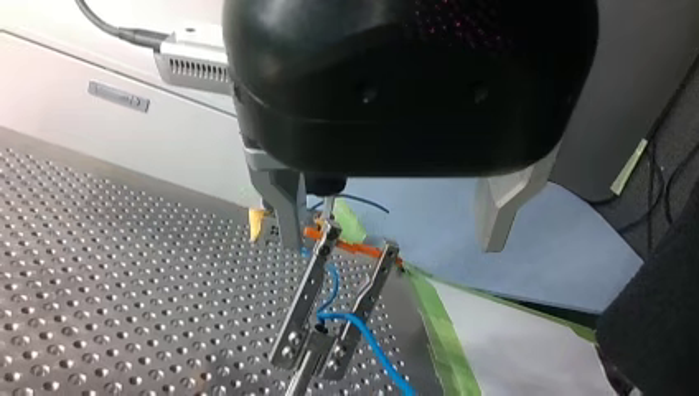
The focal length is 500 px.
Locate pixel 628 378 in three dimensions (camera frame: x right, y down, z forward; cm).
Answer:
(36.1, 21.8, 66.4)

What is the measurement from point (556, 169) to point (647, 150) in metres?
0.221

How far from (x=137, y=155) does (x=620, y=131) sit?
40.99 inches

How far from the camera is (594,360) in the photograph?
67.0 centimetres

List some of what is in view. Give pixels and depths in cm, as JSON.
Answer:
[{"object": "clip", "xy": [300, 299], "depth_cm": 19.2}]

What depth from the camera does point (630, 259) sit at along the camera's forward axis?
950mm

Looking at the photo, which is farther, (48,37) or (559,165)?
(559,165)

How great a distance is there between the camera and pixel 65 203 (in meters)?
0.475

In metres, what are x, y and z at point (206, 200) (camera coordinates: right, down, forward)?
(-0.184, -0.016, 0.623)

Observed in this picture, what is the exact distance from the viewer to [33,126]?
39.87 inches

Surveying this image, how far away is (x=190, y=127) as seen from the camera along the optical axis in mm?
1061

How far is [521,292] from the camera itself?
759 millimetres

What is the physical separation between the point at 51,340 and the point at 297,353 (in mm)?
196

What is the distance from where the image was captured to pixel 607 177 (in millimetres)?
1114

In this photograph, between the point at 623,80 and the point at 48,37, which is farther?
the point at 623,80

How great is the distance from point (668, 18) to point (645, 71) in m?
0.112

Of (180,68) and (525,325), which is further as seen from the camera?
(525,325)

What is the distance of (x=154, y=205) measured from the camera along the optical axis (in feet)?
1.812
